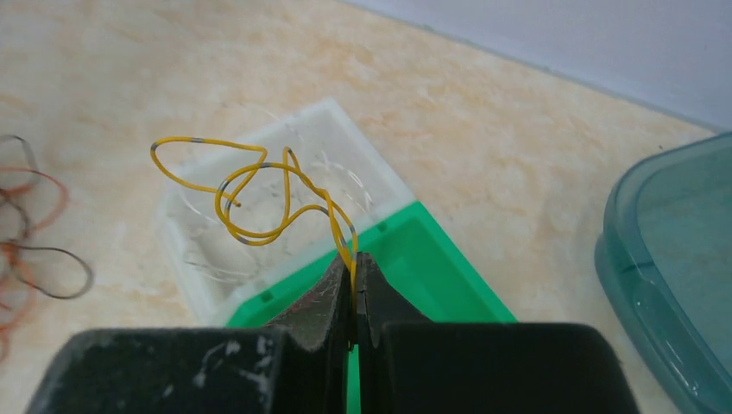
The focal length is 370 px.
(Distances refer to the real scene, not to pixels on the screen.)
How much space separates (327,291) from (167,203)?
0.786 feet

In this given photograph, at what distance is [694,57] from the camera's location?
1.321ft

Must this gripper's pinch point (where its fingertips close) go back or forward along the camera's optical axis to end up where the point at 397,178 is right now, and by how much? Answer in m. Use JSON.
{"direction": "forward", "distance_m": 0.131}

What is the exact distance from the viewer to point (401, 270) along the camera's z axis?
1.063 ft

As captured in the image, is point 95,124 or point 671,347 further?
point 95,124

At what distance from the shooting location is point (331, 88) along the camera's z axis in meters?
0.43

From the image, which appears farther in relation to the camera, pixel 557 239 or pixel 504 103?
pixel 504 103

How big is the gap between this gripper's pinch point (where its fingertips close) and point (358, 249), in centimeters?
10.3

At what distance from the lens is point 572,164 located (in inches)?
15.42

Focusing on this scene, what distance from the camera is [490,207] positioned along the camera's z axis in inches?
14.27

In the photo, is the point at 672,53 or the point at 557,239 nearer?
the point at 557,239

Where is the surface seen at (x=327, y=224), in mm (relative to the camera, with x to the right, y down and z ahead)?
(-35, 14, 342)

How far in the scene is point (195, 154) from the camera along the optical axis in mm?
375

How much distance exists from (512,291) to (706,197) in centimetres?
23.8

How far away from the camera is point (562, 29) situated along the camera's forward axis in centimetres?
43.9

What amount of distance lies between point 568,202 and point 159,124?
42.8 centimetres

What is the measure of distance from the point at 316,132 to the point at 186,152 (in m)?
0.15

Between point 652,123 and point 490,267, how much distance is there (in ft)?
0.92

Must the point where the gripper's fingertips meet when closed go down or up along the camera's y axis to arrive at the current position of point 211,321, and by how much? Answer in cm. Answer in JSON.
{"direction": "down", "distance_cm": 5.6}

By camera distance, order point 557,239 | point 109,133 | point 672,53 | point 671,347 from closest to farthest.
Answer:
1. point 671,347
2. point 557,239
3. point 109,133
4. point 672,53

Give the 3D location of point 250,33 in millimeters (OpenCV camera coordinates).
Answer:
(-145, -221, 464)

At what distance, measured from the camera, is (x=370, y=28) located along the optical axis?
0.48 metres

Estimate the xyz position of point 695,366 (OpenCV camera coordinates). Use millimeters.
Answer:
(201, 96, 226)

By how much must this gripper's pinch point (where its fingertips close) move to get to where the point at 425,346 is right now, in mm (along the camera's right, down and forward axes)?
(9, -8, -116)

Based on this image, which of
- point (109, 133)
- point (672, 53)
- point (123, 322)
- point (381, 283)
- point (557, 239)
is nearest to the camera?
point (381, 283)

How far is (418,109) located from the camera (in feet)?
1.37

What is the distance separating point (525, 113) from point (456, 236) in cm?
18.3
